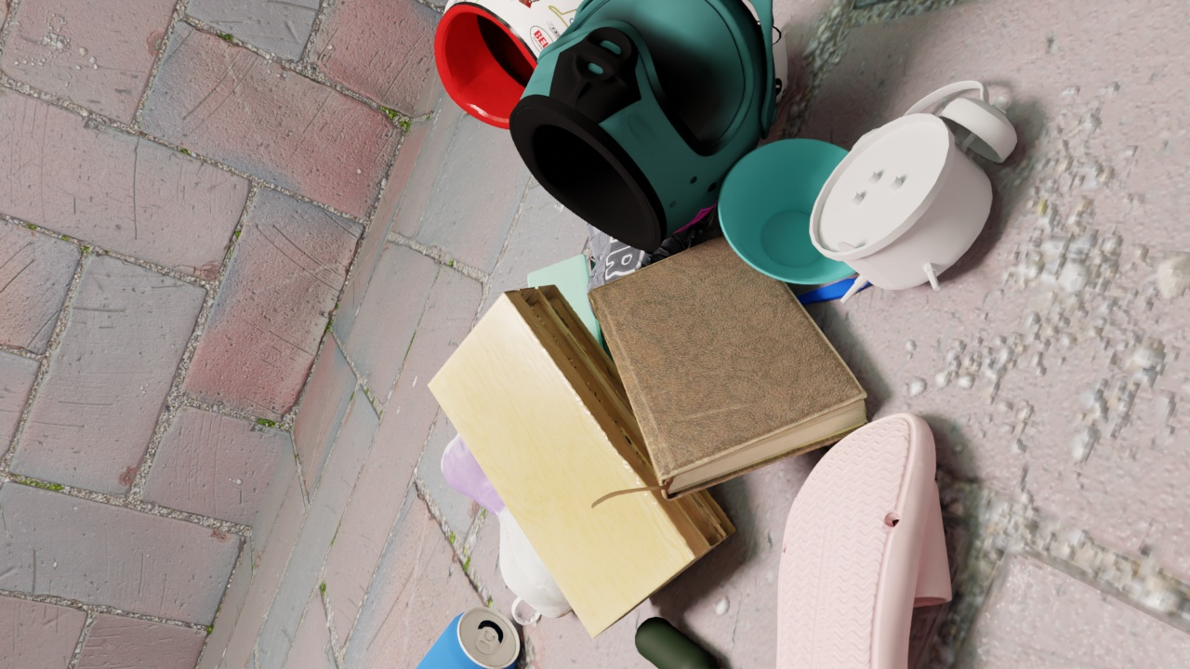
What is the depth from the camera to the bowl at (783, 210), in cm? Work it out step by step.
Edge pixels: (785, 139), (786, 283)
Real span parallel to the image plane ≈ 10.7 cm
Apparent span = √((786 - 785)² + (283 - 139)²) = 144 px
Focal length ≈ 850 px
Distance = focal length · real span / apparent span = 850 · 10.7 / 144 = 63.2 cm
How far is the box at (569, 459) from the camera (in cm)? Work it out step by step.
Edge pixels: (475, 325), (667, 584)
Real span parallel to the image plane ≈ 25.8 cm
Apparent span = √((667 - 475)² + (584 - 325)²) = 322 px
Distance = focal length · real span / apparent span = 850 · 25.8 / 322 = 68.1 cm
